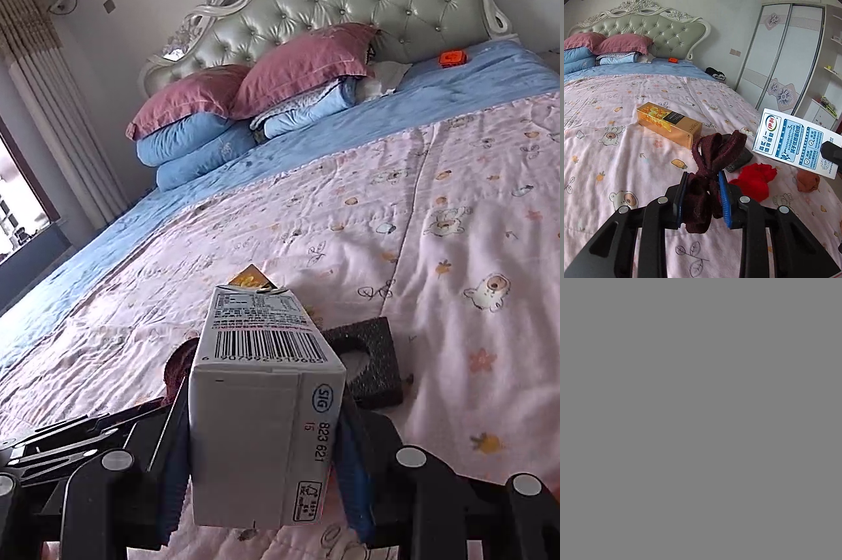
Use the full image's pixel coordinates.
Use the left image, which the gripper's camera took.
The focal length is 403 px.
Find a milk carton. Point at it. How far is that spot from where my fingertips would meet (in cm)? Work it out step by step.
Where the fingertips would meet: at (261, 395), depth ~ 12.9 cm
Milk carton: at (264, 408), depth ~ 9.2 cm
Forward = object depth - fingertip depth = 9.2 - 12.9 = -3.7 cm
Right of the fingertips ~ 0.0 cm
Down from the fingertips ~ -0.7 cm
Total distance = sqrt(forward**2 + right**2 + down**2) = sqrt((-3.7)**2 + 0.0**2 + (-0.7)**2) = 3.8 cm
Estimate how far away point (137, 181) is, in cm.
240.8
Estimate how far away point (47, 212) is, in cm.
213.2
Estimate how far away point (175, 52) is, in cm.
200.3
